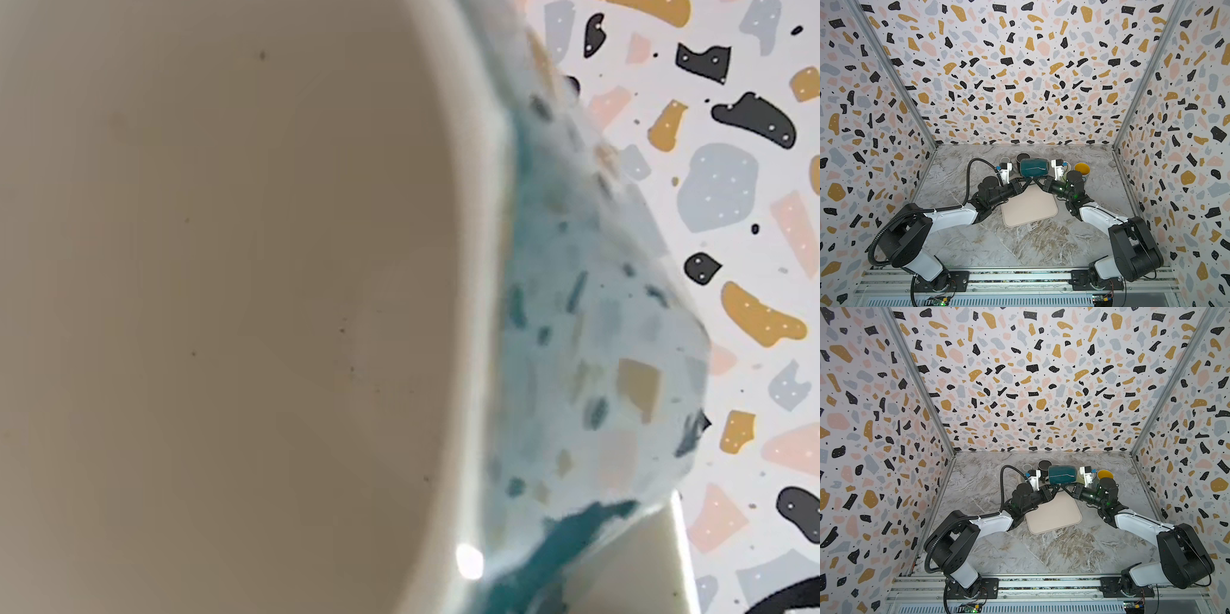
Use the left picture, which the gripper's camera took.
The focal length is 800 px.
Is distance camera to the spot at pixel (790,141) smaller than 40 inches? (Y/N) -> Y
what depth is the spot at pixel (813,449) at
I need it in inches. -> 26.0 inches
What depth does the camera see the spot at pixel (725,283) at (inches)? -> 26.5 inches
Estimate the camera's range to the spot at pixel (770,205). I need it in inches. -> 26.6 inches
Of the spot at pixel (670,613) and the spot at pixel (533,14), which lies nearer to the camera? -> The spot at pixel (670,613)
How far are the spot at pixel (790,141) and the spot at pixel (533,14) from each other (inches)? -> 7.8 inches
How far does the camera sit from the spot at pixel (753,92) (inches)? -> 26.8 inches
need distance the spot at pixel (813,449) to the spot at pixel (770,205)
I need it in inches. -> 6.4 inches
